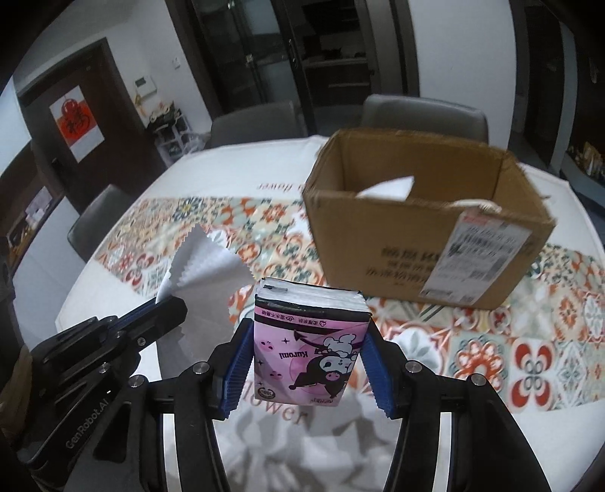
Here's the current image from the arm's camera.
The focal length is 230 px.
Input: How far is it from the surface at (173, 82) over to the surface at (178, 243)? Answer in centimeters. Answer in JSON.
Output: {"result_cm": 185.9}
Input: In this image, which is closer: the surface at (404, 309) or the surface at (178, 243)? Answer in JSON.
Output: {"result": "surface at (404, 309)"}
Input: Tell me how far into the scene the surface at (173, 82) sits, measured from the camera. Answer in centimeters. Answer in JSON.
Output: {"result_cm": 126.8}
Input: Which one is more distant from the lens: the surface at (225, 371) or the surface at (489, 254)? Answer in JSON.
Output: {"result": "surface at (489, 254)"}
